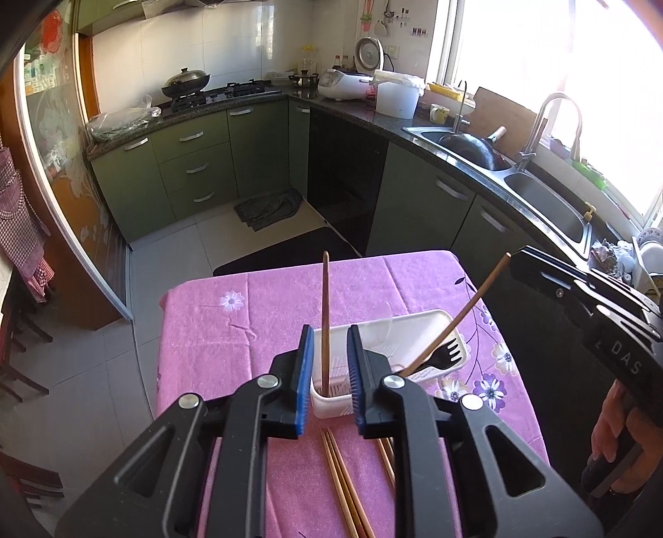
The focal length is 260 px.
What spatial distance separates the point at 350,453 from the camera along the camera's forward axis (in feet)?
0.883

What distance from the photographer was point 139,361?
953 millimetres

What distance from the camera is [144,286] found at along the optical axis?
4.093ft

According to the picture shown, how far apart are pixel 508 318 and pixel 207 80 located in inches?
77.38

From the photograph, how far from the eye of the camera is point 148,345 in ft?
3.333

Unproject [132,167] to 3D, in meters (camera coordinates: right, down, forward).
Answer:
(-1.131, -0.597, 1.055)

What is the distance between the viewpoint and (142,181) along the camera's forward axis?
45.51 inches

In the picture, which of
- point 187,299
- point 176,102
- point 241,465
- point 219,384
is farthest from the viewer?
point 176,102

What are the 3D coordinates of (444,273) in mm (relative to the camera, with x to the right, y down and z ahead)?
(236, 5, 484)

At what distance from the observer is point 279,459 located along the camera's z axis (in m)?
0.257

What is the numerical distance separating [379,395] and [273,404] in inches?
1.38

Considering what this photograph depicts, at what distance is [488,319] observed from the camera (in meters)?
0.414

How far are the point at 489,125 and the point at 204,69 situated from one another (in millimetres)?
1874

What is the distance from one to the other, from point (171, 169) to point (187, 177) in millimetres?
127

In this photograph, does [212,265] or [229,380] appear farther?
[212,265]

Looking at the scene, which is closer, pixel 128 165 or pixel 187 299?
pixel 187 299

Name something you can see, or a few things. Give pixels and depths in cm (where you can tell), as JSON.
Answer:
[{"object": "black fork", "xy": [443, 355], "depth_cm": 21.2}, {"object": "sink", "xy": [551, 198]}, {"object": "white utensil basket", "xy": [439, 320], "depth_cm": 23.6}, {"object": "pink tablecloth", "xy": [248, 323], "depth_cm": 38.7}]

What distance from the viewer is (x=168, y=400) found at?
0.285m
